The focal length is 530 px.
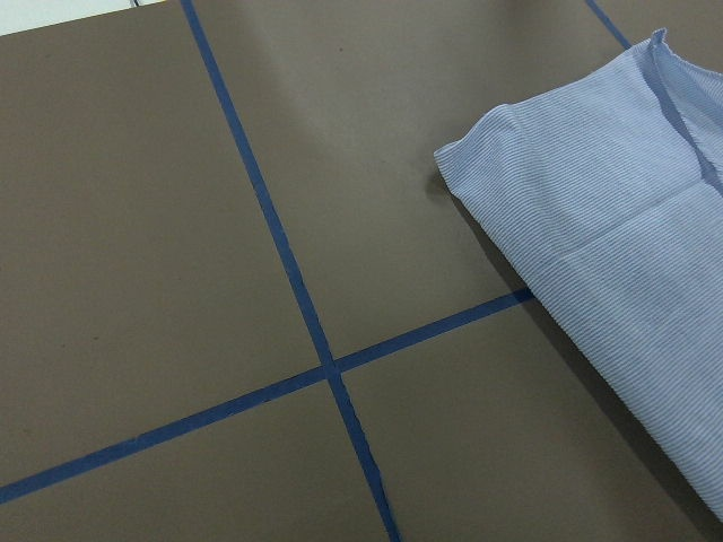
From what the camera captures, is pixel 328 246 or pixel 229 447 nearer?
pixel 229 447

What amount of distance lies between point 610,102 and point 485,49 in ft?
0.417

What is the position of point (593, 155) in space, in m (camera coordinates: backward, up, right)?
(-0.450, 0.102, 0.198)

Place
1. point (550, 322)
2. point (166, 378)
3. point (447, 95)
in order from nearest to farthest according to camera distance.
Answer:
point (166, 378), point (550, 322), point (447, 95)

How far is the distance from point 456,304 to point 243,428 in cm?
17.4

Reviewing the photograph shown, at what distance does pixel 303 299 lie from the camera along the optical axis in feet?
1.257

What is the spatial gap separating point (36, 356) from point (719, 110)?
0.585 m

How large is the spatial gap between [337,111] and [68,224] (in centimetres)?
23.5

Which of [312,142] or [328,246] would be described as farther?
[312,142]

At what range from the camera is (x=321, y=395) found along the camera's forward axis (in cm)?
35.4

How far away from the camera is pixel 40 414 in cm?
33.6

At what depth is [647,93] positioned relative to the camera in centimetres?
48.8

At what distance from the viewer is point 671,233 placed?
41.9 centimetres

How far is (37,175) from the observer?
41.2cm

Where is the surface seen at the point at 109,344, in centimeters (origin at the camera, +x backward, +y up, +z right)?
(-35.9, -4.8, -17.3)

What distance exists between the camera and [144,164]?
0.423 metres

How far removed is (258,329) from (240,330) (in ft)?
0.041

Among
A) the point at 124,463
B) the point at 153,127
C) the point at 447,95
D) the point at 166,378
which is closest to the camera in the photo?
the point at 124,463

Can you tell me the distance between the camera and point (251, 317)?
374mm

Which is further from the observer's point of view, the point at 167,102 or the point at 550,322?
the point at 167,102

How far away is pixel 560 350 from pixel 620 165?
179mm

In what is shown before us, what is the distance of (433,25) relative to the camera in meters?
0.518

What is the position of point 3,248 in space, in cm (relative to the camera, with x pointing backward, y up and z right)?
(-38.3, 1.8, -26.2)
